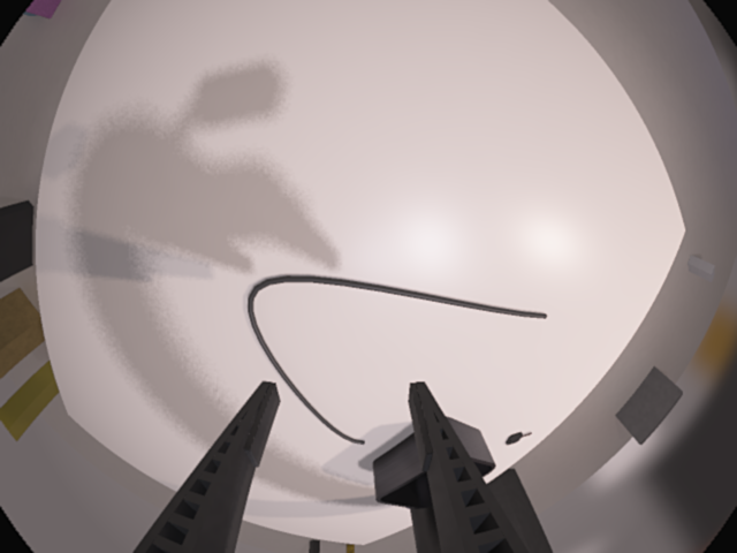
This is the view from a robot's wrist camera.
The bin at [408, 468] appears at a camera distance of 243 millimeters.
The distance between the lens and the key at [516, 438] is 304 millimeters.
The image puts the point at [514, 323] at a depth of 232 millimeters.
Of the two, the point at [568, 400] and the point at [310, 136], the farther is the point at [568, 400].
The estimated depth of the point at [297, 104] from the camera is 159 millimeters.
